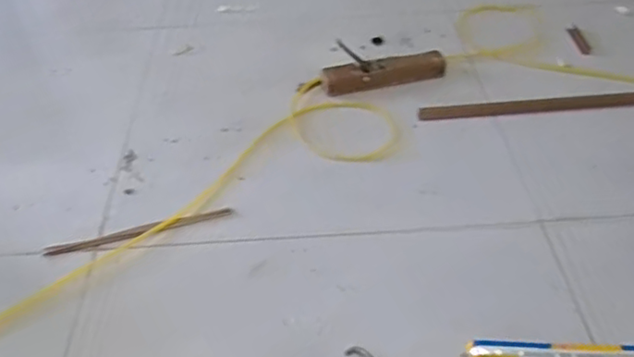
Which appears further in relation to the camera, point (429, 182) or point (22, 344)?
point (429, 182)

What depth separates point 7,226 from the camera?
1.11 metres

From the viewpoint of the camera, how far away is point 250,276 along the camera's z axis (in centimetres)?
100.9

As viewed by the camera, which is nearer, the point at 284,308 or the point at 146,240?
the point at 284,308

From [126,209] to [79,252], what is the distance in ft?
0.37

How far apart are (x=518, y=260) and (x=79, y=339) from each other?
690 millimetres

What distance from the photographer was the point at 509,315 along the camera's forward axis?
93.0cm

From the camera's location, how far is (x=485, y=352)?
33.74 inches

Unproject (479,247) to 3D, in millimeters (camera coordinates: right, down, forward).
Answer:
(259, 110, 982)

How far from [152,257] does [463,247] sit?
0.52 m

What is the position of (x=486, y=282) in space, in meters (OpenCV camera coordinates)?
(0.260, 0.160, 0.946)

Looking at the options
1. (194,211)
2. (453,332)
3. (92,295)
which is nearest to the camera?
(453,332)

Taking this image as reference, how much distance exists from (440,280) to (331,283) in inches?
6.71

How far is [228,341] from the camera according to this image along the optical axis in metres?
0.92

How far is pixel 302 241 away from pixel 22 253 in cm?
48.4

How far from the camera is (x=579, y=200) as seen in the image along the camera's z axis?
3.676ft

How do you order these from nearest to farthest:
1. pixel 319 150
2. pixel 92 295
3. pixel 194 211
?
pixel 92 295
pixel 194 211
pixel 319 150

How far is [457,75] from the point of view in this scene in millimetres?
1373

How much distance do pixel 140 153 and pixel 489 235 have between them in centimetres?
69.3

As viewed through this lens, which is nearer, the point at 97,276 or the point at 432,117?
the point at 97,276

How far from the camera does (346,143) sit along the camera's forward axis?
123.9 cm

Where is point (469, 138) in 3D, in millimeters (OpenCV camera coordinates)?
(305, -80, 1230)

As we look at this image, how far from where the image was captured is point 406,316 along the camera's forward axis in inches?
35.81
